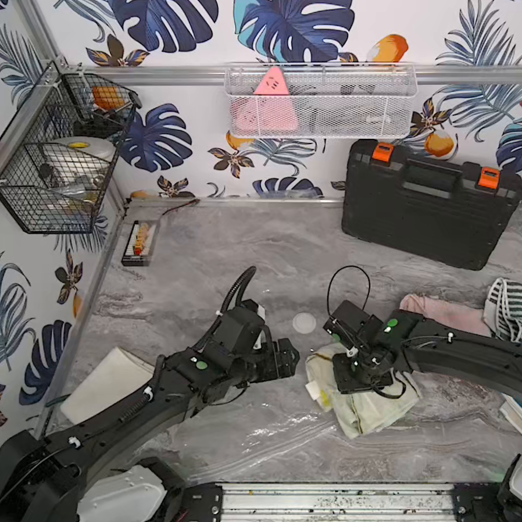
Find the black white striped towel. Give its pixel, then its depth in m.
(511, 308), 0.983 m
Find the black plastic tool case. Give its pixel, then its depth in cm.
(389, 197), 93.8 cm
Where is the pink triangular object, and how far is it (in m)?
(270, 110), 0.899 m
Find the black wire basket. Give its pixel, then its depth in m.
(51, 169), 0.859 m
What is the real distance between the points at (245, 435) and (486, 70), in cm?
92.3
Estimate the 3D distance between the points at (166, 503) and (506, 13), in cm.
107.3
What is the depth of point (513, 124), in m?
1.069
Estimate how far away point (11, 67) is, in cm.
82.0
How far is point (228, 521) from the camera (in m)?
0.760
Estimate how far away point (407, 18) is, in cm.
87.1
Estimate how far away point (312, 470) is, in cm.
80.5
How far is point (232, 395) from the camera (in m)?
0.887
